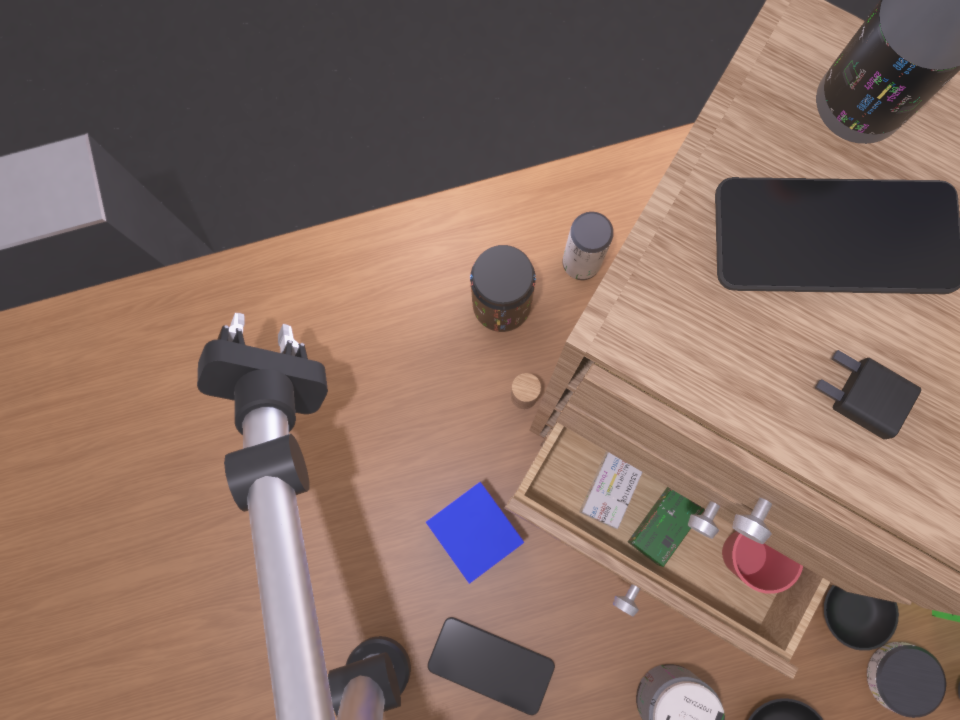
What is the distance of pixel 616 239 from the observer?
120.6cm

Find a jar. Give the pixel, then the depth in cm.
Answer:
(502, 288), 104.0 cm

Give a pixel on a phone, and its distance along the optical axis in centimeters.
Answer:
(491, 666), 110.2 centimeters

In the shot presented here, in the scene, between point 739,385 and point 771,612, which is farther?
point 771,612

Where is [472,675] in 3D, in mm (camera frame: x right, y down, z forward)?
(-9, 397, 1100)

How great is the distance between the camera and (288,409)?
92.3 centimetres

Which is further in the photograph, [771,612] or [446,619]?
[446,619]

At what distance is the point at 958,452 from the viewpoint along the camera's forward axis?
0.55m

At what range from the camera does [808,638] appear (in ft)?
3.64

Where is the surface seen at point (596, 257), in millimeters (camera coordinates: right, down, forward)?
(145, -128, 1090)

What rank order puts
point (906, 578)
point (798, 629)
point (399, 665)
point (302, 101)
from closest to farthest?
point (906, 578), point (798, 629), point (399, 665), point (302, 101)

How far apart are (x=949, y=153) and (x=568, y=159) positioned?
68.2cm

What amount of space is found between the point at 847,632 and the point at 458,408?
56.9 centimetres

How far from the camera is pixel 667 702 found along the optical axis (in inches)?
38.85

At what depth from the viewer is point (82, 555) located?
3.745 feet

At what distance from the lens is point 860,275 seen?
22.28 inches

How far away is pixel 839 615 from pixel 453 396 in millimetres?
566

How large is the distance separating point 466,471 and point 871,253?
68.0 cm

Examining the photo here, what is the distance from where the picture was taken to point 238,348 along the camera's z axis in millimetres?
955
